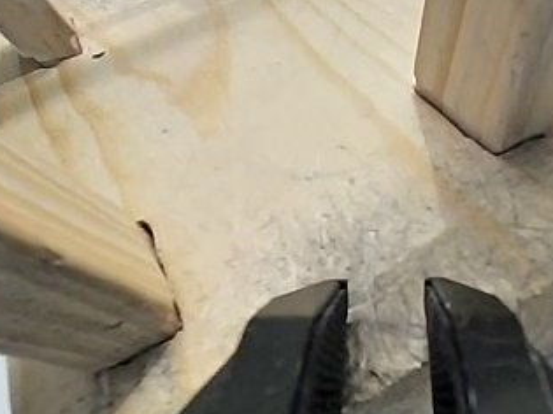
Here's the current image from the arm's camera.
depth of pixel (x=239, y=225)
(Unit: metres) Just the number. 0.131
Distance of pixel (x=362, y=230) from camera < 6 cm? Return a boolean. false
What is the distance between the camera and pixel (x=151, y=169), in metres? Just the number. 0.159
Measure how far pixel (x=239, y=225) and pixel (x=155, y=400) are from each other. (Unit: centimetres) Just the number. 4.5
